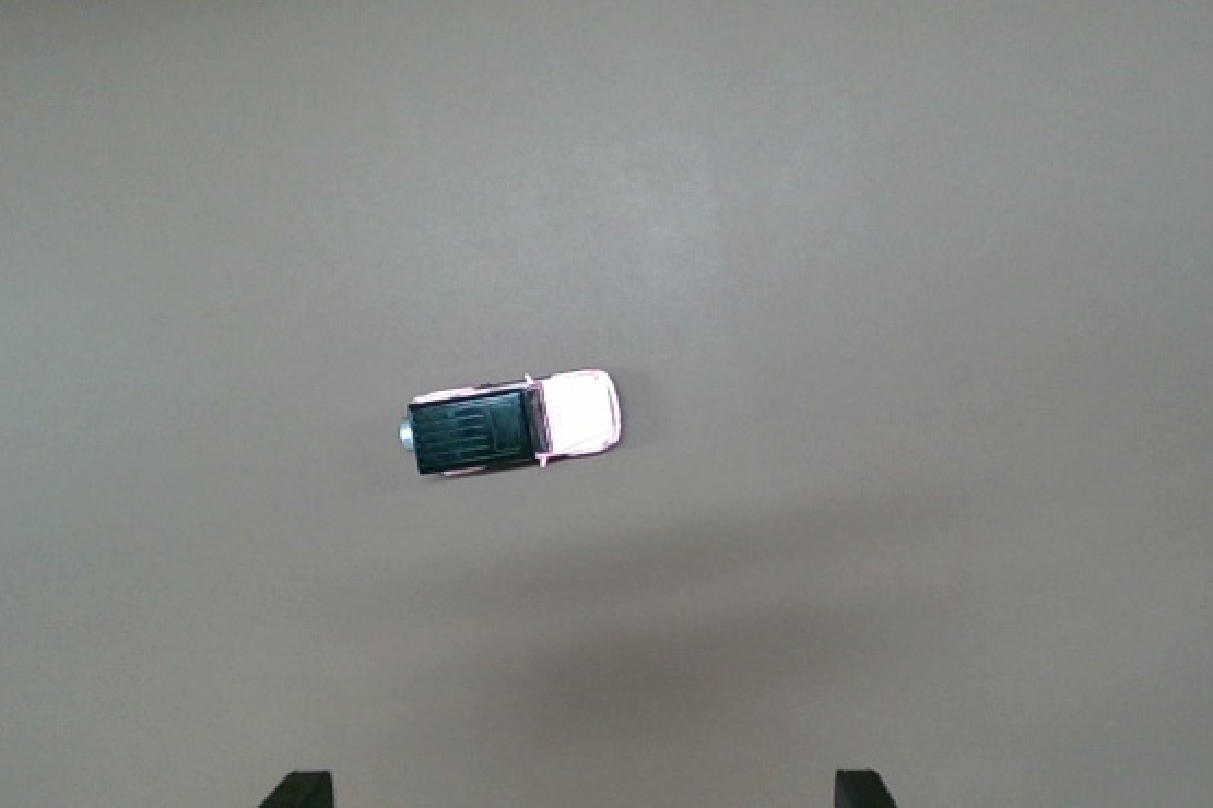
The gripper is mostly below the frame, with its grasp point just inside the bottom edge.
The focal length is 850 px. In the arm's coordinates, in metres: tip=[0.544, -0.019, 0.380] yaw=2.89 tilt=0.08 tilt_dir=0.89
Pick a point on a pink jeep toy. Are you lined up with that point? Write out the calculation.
Pink jeep toy: at (514, 426)
Going straight down, the gripper lands at: (643, 470)
Offset right in the picture ≈ -0.074 m
Offset up in the picture ≈ 0.035 m
Picture right, in the arm's axes = (cos(yaw), sin(yaw)) = (cos(2.89), sin(2.89)) = (-0.969, 0.249)
Picture up, in the arm's axes = (-sin(yaw), cos(yaw)) = (-0.249, -0.969)
Move = offset right × picture right + offset up × picture up = -0.074 × (-0.969, 0.249) + 0.035 × (-0.249, -0.969) = (0.063, -0.052) m
Goal = tip + move = (0.544, -0.019) + (0.063, -0.052) = (0.607, -0.071) m
Distance to move = √(0.063² + (-0.052)²) = 0.082 m
Lined up (within 0.02 m)? 0.082 ≥ 0.02, so no
